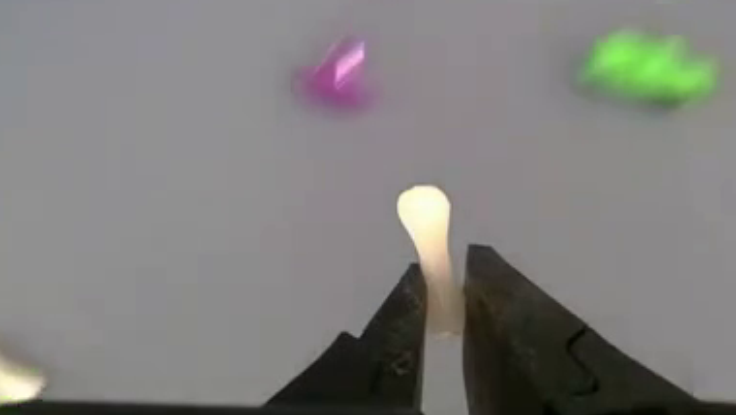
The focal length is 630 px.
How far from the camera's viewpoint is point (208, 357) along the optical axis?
0.589ft

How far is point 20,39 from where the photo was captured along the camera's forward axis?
0.18 meters

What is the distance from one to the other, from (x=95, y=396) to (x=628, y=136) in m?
0.17

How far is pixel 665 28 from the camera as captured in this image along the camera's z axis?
0.636 feet

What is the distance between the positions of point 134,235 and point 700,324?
0.17 metres

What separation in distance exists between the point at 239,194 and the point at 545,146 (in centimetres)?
9.2

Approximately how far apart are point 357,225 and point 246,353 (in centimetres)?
4.8

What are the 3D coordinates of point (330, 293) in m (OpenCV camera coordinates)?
(-0.011, 0.025, 0.183)

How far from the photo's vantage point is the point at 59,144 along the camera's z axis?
18.0cm

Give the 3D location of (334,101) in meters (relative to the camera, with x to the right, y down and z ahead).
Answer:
(-0.010, -0.032, 0.186)

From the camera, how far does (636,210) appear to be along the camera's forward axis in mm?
190

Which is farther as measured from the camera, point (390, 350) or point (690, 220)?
point (690, 220)

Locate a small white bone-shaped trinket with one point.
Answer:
[425,239]

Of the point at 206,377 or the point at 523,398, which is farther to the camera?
the point at 206,377

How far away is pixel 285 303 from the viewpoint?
0.18 meters

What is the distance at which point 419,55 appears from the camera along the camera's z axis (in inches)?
7.42

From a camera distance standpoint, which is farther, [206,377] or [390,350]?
[206,377]

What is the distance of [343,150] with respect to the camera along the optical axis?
0.608 feet
